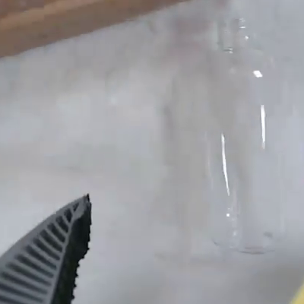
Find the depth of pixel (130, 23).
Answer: 18.7 centimetres
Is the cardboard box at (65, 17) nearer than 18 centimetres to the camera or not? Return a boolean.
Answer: True
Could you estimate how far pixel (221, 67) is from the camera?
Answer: 20.0 centimetres
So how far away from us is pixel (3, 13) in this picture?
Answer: 17.0 centimetres
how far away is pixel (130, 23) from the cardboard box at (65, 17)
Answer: 5.8 centimetres
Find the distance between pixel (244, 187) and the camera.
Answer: 21.1 centimetres
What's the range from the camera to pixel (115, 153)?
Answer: 19.2 centimetres
